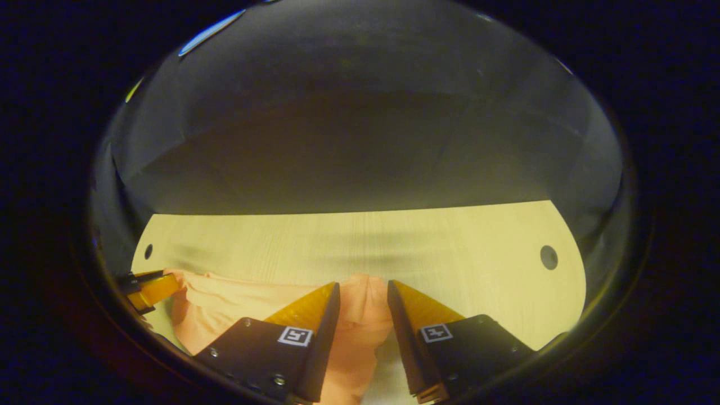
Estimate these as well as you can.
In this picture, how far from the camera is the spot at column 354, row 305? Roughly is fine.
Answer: 16 centimetres.
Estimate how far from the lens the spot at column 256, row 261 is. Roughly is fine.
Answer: 22 centimetres.
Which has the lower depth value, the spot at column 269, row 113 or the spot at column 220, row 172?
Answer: The spot at column 269, row 113.
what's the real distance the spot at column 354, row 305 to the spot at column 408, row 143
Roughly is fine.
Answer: 20 centimetres.
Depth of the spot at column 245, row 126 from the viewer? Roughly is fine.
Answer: 15 centimetres.
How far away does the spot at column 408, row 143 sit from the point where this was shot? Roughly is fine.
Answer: 17 centimetres.
